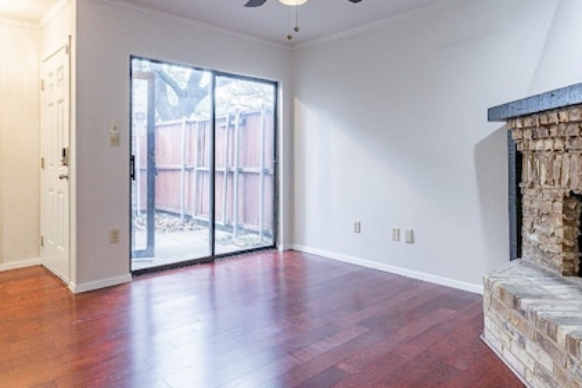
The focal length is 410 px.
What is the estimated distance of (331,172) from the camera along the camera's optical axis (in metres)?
4.57

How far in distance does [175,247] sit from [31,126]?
1927mm

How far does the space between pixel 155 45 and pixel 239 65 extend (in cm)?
96

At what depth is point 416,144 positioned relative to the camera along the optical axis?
12.3 feet

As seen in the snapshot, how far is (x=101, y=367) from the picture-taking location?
2289 mm

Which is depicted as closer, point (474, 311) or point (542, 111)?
point (542, 111)

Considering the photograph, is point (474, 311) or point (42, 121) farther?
point (42, 121)

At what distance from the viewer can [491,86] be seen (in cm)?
321

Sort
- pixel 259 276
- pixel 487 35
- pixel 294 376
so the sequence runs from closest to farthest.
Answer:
pixel 294 376 → pixel 487 35 → pixel 259 276

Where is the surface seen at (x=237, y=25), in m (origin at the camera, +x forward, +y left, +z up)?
(4.12, 0.55, 1.75)

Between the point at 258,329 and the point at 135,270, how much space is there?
177 centimetres

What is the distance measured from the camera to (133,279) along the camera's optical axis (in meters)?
3.86

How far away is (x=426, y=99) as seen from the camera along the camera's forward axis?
12.0 ft

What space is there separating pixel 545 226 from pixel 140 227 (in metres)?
3.45

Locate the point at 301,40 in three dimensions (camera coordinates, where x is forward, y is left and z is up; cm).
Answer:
(467, -12, 181)

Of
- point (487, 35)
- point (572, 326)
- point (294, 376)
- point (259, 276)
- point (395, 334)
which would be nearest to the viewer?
point (572, 326)

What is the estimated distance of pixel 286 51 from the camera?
486 cm

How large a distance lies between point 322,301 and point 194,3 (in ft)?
9.09

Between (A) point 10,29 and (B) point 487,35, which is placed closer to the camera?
(B) point 487,35

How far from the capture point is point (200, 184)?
450 cm

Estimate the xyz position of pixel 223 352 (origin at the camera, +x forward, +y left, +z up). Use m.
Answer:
(2.45, 0.39, -0.91)

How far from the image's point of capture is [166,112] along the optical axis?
13.6 ft

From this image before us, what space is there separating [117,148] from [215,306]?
167cm
